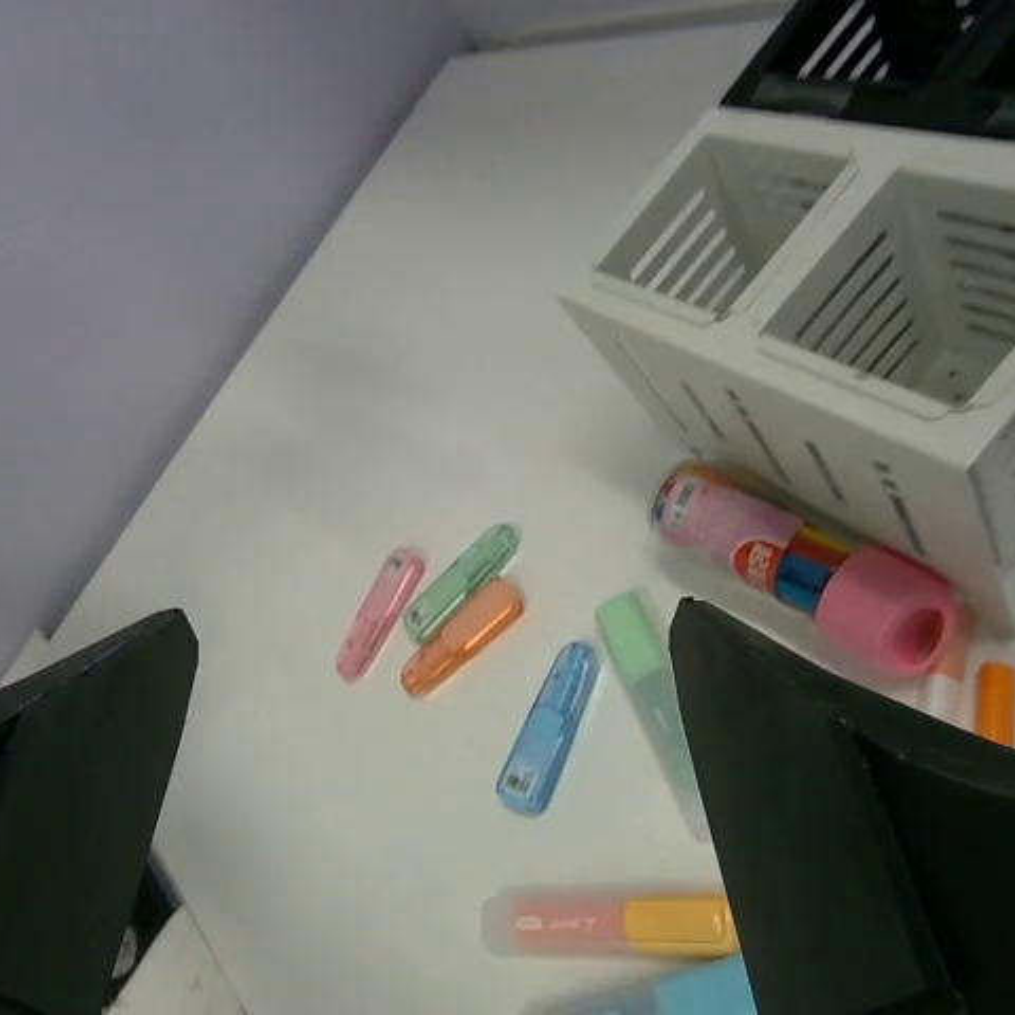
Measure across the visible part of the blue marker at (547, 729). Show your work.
Actual size ≈ 8.6 cm
Opposite edges: (515, 811), (582, 644)
Apparent size = √((582 − 515)² + (811 − 644)²) = 180 px
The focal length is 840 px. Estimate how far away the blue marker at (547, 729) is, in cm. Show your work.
Depth = focal length × actual size / apparent size = 840 × 8.6 / 180 = 40.1 cm
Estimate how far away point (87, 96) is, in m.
0.670
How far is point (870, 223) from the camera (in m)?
0.287
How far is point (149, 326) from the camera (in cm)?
75.9
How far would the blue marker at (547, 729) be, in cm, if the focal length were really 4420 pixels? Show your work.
Depth = focal length × actual size / apparent size = 4420 × 8.6 / 180 = 211.2 cm
